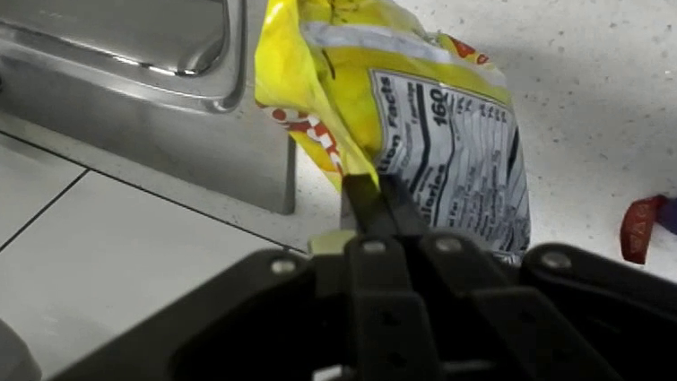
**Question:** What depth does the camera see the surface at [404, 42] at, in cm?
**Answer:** ~18.2 cm

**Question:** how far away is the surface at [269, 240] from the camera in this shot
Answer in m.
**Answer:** ~0.501 m

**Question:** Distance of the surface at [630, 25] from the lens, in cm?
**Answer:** ~29.6 cm

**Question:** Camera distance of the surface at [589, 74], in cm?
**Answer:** ~31.7 cm

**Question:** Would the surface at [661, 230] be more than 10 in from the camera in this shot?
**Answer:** yes

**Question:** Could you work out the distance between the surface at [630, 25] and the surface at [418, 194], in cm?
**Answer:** ~17.9 cm

